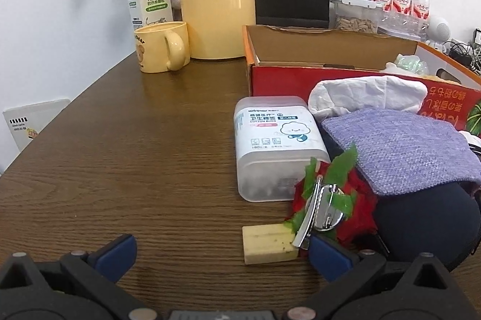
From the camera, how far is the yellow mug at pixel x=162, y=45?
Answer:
40.1 cm
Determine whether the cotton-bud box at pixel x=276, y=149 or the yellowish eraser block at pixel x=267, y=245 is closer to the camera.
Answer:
the yellowish eraser block
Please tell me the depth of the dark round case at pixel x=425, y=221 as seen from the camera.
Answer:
12.1 cm
